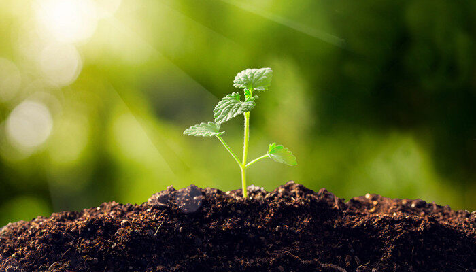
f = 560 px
Measure the width of the young plant sprout from the image.
[a] 42.2cm
[b] 12.5cm
[c] 22.9cm
[d] 6.8cm
-> [d] 6.8cm
Measure the width of the plant stem near [245, 153] from the image. [cm]
-> 0.3cm.
Please estimate the real-world length of the green leaf near [232, 107], taking its longest visible dimension.
[a] 3.0cm
[b] 1.4cm
-> [a] 3.0cm
distance from the young plant sprout near [238, 109] to the green leaf near [232, 107] in cm?
-> 0.8cm.
